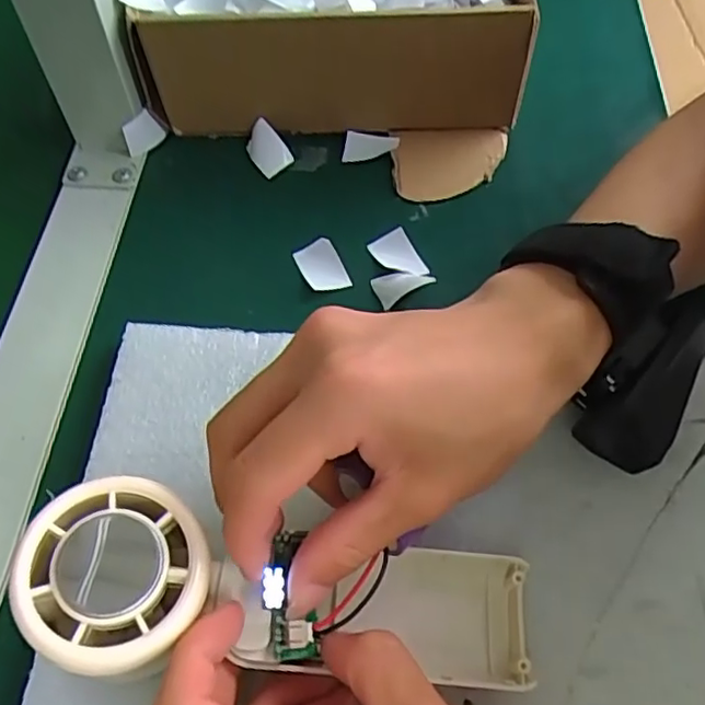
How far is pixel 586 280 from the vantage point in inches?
9.04

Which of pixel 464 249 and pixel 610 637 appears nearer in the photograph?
pixel 610 637

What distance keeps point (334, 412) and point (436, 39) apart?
9.29 inches

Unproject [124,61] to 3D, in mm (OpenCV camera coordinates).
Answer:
(-116, -148, 339)

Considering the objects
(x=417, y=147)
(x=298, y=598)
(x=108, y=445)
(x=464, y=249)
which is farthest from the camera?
(x=417, y=147)

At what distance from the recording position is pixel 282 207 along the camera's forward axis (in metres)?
0.352

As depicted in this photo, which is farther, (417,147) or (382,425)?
(417,147)

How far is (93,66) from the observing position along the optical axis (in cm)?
33.6

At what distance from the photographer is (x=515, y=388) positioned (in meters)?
0.208

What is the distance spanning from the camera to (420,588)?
237mm

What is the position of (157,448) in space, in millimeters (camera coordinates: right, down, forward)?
(-80, 39, 274)

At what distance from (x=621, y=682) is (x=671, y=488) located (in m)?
0.079

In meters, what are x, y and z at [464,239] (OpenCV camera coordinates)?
(0.057, -0.058, 0.339)

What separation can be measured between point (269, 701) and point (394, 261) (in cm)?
20.0

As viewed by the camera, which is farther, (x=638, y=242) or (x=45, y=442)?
(x=45, y=442)

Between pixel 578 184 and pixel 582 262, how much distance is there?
0.493 feet

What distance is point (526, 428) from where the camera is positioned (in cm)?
21.1

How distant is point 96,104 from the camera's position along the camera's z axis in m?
0.353

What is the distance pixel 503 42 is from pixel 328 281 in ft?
0.500

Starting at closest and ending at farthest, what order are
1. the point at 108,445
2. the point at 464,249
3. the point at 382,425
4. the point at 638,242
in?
the point at 382,425
the point at 638,242
the point at 108,445
the point at 464,249

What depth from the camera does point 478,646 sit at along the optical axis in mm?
232

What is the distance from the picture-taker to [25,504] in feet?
0.901

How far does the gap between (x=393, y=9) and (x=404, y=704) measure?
0.327m
